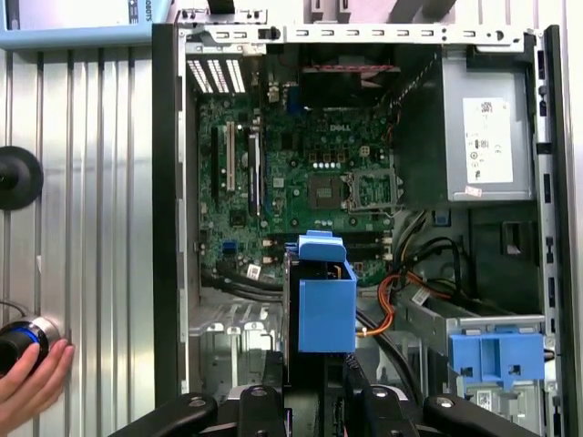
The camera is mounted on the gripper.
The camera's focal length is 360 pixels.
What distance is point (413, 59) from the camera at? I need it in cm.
34.3 centimetres.
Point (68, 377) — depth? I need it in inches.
That's 18.1 inches.
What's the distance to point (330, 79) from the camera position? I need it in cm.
34.0 centimetres.
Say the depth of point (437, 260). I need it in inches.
It's roughly 18.6 inches from the lens.
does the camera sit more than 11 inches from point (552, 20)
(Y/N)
Y
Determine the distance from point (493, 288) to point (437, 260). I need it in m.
Best guess: 0.074 metres.
